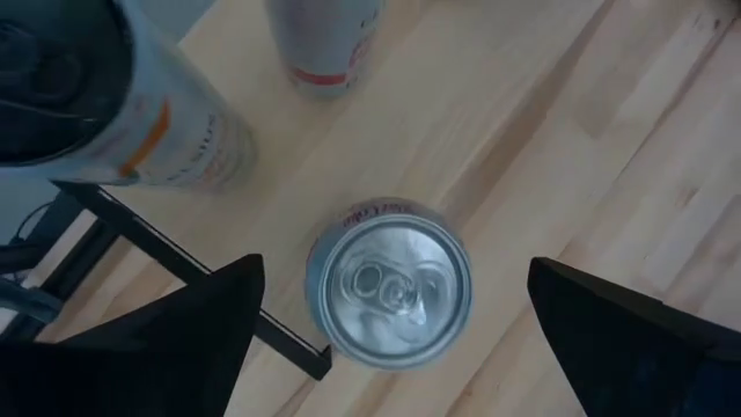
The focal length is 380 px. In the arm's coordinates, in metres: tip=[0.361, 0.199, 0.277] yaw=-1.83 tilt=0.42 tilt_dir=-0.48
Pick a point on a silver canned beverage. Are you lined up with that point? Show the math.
Silver canned beverage: pixel (387, 264)
Spot straight below the gripper: (397, 271)
Offset right in the picture ≈ -0.004 m
Offset up in the picture ≈ 0.002 m
Picture right, in the arm's axes = (cos(yaw), sin(yaw)) = (cos(-1.83), sin(-1.83)) = (-0.256, -0.967)
Picture up, in the arm's axes = (-sin(yaw), cos(yaw)) = (0.967, -0.256)
Move = offset right · picture right + offset up · picture up = -0.004 · (-0.256, -0.967) + 0.002 · (0.967, -0.256) = (0.003, 0.003) m
Goal = tip + move = (0.361, 0.199) + (0.003, 0.003) = (0.364, 0.202) m
Distance to move = √(0.003² + 0.003²) = 0.004 m
Lined up (within 0.02 m)? 0.004 < 0.02, so yes
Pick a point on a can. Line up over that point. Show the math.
Can: pixel (322, 29)
Spot straight below the gripper: (397, 271)
Offset right in the picture ≈ -0.027 m
Offset up in the picture ≈ 0.094 m
Picture right, in the arm's axes = (cos(yaw), sin(yaw)) = (cos(-1.83), sin(-1.83)) = (-0.256, -0.967)
Picture up, in the arm's axes = (-sin(yaw), cos(yaw)) = (0.967, -0.256)
Move = offset right · picture right + offset up · picture up = -0.027 · (-0.256, -0.967) + 0.094 · (0.967, -0.256) = (0.098, 0.002) m
Goal = tip + move = (0.361, 0.199) + (0.098, 0.002) = (0.459, 0.201) m
Distance to move = √(0.098² + 0.002²) = 0.098 m
Lined up to begin with (within 0.02 m)? 0.098 ≥ 0.02, so no
